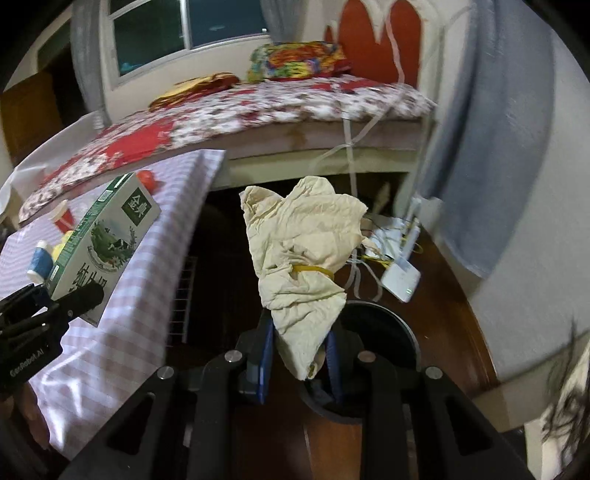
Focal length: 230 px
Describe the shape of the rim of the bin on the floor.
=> The rim of the bin is round.
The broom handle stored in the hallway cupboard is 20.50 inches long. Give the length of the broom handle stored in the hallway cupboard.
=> The broom handle is 20.50 inches long.
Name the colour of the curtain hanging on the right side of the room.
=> The curtain on the right is grey-blue.
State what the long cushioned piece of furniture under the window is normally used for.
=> It is a bed, normally used for sleeping or resting.
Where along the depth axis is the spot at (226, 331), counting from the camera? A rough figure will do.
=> approximately 56 cm
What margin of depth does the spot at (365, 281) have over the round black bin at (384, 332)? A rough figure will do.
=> approximately 29 cm
